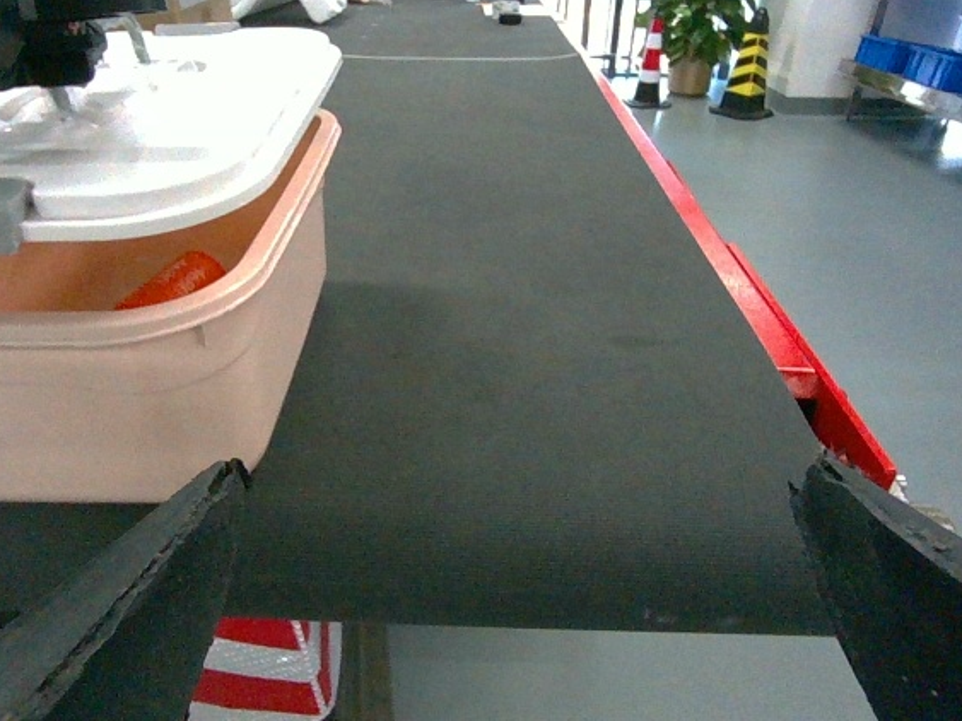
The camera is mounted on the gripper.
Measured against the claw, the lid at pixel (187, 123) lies left.
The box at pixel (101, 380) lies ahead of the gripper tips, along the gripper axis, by 179 mm.
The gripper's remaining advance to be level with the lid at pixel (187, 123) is 266 mm.
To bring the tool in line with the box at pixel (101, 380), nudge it left.
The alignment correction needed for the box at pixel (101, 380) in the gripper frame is 174 mm to the left and 108 mm down.
